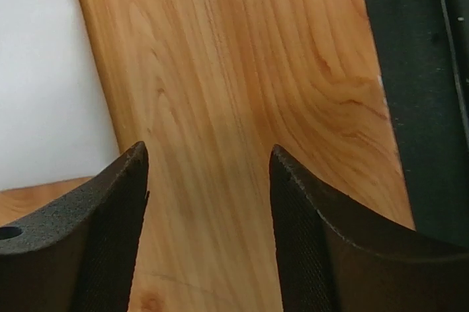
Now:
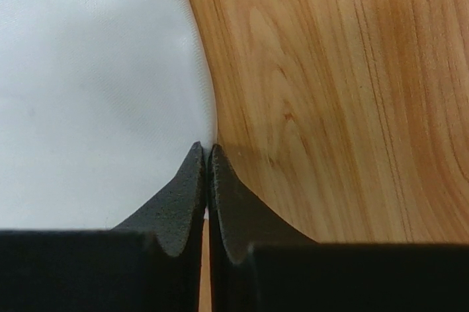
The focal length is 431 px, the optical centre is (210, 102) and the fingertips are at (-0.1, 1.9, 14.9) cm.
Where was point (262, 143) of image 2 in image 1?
[142, 116]
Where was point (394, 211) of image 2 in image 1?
[243, 166]
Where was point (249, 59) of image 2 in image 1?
[130, 44]
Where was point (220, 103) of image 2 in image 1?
[107, 82]
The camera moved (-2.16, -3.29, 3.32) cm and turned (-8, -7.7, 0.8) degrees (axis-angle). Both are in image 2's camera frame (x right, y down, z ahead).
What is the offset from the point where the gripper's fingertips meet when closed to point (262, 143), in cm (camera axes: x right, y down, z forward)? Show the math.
In image 1: (142, 116)
Lens distortion: small
With the camera's turn undone = (142, 116) rotated by (8, 7.7, -0.8) degrees = (200, 56)
Parallax in y = 56 - 143 = -87 px
Pixels from centre = 56 - 102 = -46 px
Depth = (focal length · move down - pixels from centre · move ahead) / parallax = (431 · (-3.29) - (-46) · 3.32) / (-87) = (-1417.99 - (-152.72)) / (-87) = -1265.27 / (-87) = 14.5 cm
Right of the camera = (x - centre x) · depth / focal length = (262 - 210) · 14.5 / 431 = 1.7 cm
Down from the camera = (y - centre y) · depth / focal length = (143 - 102) · 14.5 / 431 = 1.4 cm
Offset = (right, down, depth) - fingertips = (1.7, 1.4, 14.5) - (-0.1, 1.9, 14.9) = (1.8, -0.5, -0.4) cm
If I closed now, would that point be between the fingertips? yes
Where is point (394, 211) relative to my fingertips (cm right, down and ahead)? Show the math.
In image 1: (243, 166)
Lens distortion: small
With the camera's turn undone = (243, 166) rotated by (8, 7.7, -0.8) degrees = (302, 105)
Parallax in y = 105 - 211 = -106 px
Pixels from centre = 105 - 102 = 3 px
Depth = (focal length · move down - pixels from centre · move ahead) / parallax = (431 · (-3.29) - 3 · 3.32) / (-106) = (-1417.99 - 9.96) / (-106) = -1427.95 / (-106) = 13.5 cm
Right of the camera = (x - centre x) · depth / focal length = (394 - 210) · 13.5 / 431 = 5.8 cm
Down from the camera = (y - centre y) · depth / focal length = (211 - 102) · 13.5 / 431 = 3.4 cm
Offset = (right, down, depth) - fingertips = (5.8, 3.4, 13.5) - (-0.1, 1.9, 14.9) = (5.9, 1.5, -1.4) cm
If I closed now, would that point be between the fingertips? no
